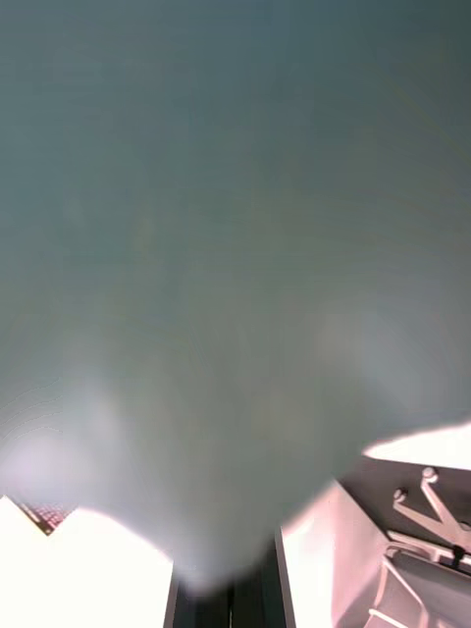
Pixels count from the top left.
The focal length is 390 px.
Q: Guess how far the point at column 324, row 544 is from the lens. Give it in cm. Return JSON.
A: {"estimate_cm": 221.7}
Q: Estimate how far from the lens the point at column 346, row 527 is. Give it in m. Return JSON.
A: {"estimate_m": 2.327}
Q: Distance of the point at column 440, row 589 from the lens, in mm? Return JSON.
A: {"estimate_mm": 1606}
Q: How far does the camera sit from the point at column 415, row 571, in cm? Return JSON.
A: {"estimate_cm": 165.1}
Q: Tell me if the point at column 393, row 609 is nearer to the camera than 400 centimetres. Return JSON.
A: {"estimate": true}
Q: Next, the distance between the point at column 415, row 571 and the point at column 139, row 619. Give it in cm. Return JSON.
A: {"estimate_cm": 120.0}
